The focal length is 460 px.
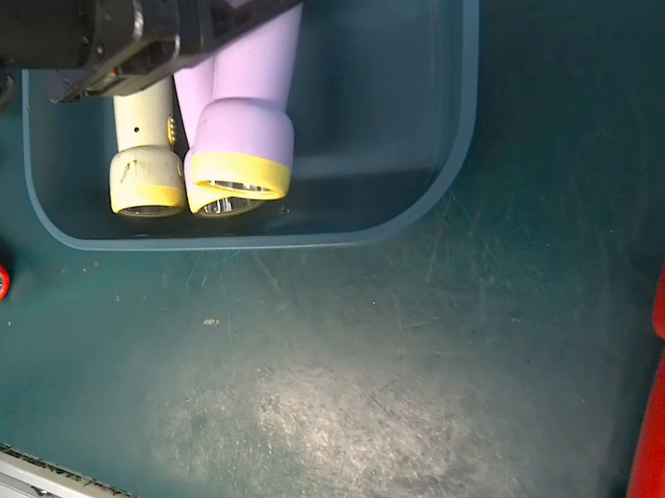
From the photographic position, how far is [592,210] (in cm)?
24.4

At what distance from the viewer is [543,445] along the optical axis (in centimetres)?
24.3

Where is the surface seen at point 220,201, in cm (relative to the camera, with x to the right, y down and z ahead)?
(-6.0, -2.4, 23.8)

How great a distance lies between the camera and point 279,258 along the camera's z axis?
0.28 metres

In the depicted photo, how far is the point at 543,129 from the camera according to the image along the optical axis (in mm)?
250

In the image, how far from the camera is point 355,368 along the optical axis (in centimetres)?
26.5

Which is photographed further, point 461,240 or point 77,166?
point 77,166

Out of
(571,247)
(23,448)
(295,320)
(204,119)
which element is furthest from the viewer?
(23,448)

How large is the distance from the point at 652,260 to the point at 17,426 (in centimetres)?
42.9

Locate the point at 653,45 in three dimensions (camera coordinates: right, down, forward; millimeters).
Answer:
(137, -82, 242)

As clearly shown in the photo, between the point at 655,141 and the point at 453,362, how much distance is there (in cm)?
12.7

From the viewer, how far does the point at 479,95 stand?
0.26m

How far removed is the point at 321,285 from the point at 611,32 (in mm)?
173

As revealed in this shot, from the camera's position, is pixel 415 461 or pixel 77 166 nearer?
pixel 415 461

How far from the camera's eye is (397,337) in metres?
0.26

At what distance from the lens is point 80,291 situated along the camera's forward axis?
1.032 ft

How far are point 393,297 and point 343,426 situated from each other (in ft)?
0.25

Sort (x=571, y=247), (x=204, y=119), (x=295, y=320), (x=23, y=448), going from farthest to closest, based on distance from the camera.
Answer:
1. (x=23, y=448)
2. (x=295, y=320)
3. (x=571, y=247)
4. (x=204, y=119)

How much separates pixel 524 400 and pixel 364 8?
211 millimetres

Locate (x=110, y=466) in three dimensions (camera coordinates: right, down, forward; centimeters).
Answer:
(-16.4, 15.0, 30.3)

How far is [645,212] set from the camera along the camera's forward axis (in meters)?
0.24

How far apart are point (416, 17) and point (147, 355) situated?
0.25m

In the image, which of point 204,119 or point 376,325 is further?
point 376,325
